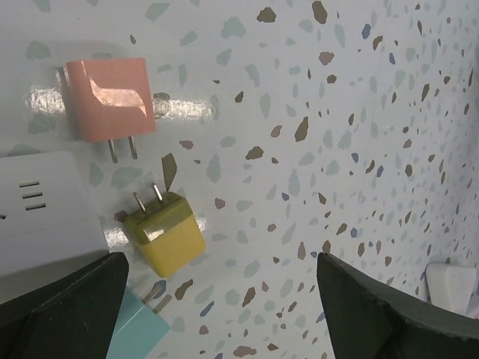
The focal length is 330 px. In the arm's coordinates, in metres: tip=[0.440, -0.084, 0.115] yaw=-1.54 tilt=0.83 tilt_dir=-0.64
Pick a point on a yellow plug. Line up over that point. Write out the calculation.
Yellow plug: pixel (166, 235)
Spot straight below the gripper: (157, 220)
Gap right in the image ≈ 0.006 m
Gap up in the image ≈ -0.011 m
Image right, in the arm's axes = (cos(yaw), sin(yaw)) = (cos(-1.54), sin(-1.54)) = (0.031, -1.000)
Image up, in the arm's axes = (-sin(yaw), cos(yaw)) = (1.000, 0.031)
Move = gap right × image right + gap up × image up = 0.006 × (0.031, -1.000) + (-0.011) × (1.000, 0.031) = (-0.011, -0.006) m
New position = tip + move = (0.440, -0.084) + (-0.011, -0.006) = (0.429, -0.090) m
Distance to move = √((-0.011)² + (-0.006)²) = 0.013 m
Lined up to begin with (within 0.02 m)? 0.013 < 0.02, so yes
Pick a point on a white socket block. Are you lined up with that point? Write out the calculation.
White socket block: pixel (23, 210)
Spot straight below the gripper: (157, 220)
Gap right in the image ≈ -0.071 m
Gap up in the image ≈ 0.024 m
Image right, in the arm's axes = (cos(yaw), sin(yaw)) = (cos(-1.54), sin(-1.54)) = (0.031, -1.000)
Image up, in the arm's axes = (-sin(yaw), cos(yaw)) = (1.000, 0.031)
Move = gap right × image right + gap up × image up = -0.071 × (0.031, -1.000) + 0.024 × (1.000, 0.031) = (0.022, 0.072) m
New position = tip + move = (0.440, -0.084) + (0.022, 0.072) = (0.462, -0.012) m
Distance to move = √(0.022² + 0.072²) = 0.075 m
Lined up (within 0.02 m)? 0.075 ≥ 0.02, so no
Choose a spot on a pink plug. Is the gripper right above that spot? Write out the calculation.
Pink plug: pixel (107, 101)
Spot straight below the gripper: (157, 220)
Gap right in the image ≈ -0.027 m
Gap up in the image ≈ 0.071 m
Image right, in the arm's axes = (cos(yaw), sin(yaw)) = (cos(-1.54), sin(-1.54)) = (0.031, -1.000)
Image up, in the arm's axes = (-sin(yaw), cos(yaw)) = (1.000, 0.031)
Move = gap right × image right + gap up × image up = -0.027 × (0.031, -1.000) + 0.071 × (1.000, 0.031) = (0.070, 0.029) m
New position = tip + move = (0.440, -0.084) + (0.070, 0.029) = (0.510, -0.055) m
Distance to move = √(0.070² + 0.029²) = 0.076 m
Lined up (within 0.02 m)? 0.076 ≥ 0.02, so no
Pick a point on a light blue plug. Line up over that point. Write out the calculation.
Light blue plug: pixel (137, 331)
Spot straight below the gripper: (157, 220)
Gap right in the image ≈ -0.017 m
Gap up in the image ≈ -0.076 m
Image right, in the arm's axes = (cos(yaw), sin(yaw)) = (cos(-1.54), sin(-1.54)) = (0.031, -1.000)
Image up, in the arm's axes = (-sin(yaw), cos(yaw)) = (1.000, 0.031)
Move = gap right × image right + gap up × image up = -0.017 × (0.031, -1.000) + (-0.076) × (1.000, 0.031) = (-0.077, 0.015) m
New position = tip + move = (0.440, -0.084) + (-0.077, 0.015) = (0.363, -0.069) m
Distance to move = √((-0.077)² + 0.015²) = 0.078 m
Lined up to begin with (within 0.02 m)? 0.078 ≥ 0.02, so no
